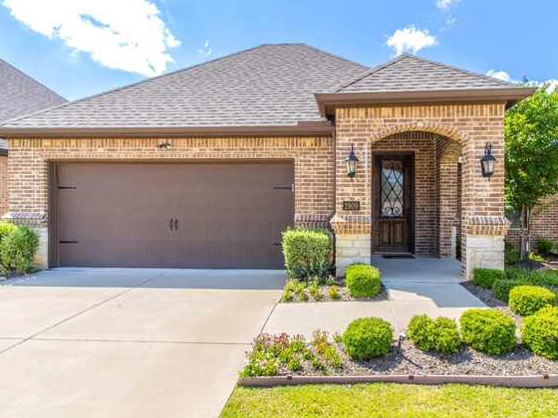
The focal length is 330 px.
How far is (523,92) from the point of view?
5.36 meters

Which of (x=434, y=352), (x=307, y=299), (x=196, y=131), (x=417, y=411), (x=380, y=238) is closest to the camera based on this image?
(x=417, y=411)

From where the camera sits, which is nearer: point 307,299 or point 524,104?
point 307,299

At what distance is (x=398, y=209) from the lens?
8728 millimetres

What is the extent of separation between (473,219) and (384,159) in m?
3.44

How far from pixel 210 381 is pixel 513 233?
9.44m

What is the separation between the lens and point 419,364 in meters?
2.98

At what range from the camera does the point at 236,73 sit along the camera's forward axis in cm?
978

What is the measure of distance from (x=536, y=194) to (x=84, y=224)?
10865 millimetres

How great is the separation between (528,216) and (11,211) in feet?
42.1

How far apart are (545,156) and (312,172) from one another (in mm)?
5450

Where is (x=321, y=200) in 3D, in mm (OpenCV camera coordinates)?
(927, -184, 7078)

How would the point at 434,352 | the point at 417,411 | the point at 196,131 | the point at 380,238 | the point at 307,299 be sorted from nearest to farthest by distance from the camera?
the point at 417,411 < the point at 434,352 < the point at 307,299 < the point at 196,131 < the point at 380,238

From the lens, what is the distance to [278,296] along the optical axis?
214 inches

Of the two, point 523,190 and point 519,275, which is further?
point 523,190

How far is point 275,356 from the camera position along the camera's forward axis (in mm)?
3054

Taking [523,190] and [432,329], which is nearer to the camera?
[432,329]

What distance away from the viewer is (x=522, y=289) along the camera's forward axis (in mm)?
4145

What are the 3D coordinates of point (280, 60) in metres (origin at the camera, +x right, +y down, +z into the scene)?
(0.06, -4.68, 10.27)

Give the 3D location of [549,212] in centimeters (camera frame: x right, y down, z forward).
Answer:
(757, 10, 883)

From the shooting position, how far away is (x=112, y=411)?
256 centimetres

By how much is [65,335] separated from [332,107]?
17.7 feet

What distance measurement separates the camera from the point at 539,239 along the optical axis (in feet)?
28.7
